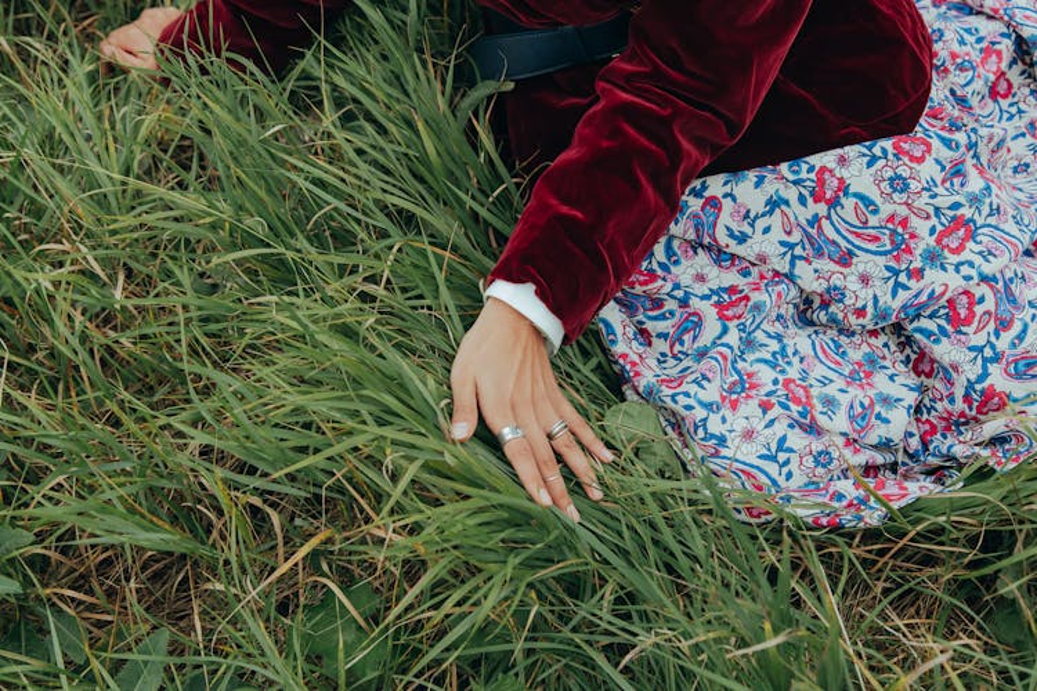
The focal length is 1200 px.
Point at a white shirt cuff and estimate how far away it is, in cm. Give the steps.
Pixel: (530, 310)
Edge pixels: (497, 279), (563, 339)
Apparent size = √((563 - 497)² + (339 - 279)²) = 89 px
Actual size ≈ 7.7 cm
Distance from the camera = focal length · actual size / apparent size = 1200 · 7.7 / 89 = 103.8 cm
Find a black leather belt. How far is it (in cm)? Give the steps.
Pixel: (546, 49)
Edge pixels: (473, 61), (627, 35)
Apparent size = √((627 - 473)² + (61 - 35)²) = 156 px
Actual size ≈ 14.2 cm
Distance from the camera = focal length · actual size / apparent size = 1200 · 14.2 / 156 = 109.2 cm
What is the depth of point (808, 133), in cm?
108.4
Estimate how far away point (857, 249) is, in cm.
110.8
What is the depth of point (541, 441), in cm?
104.6
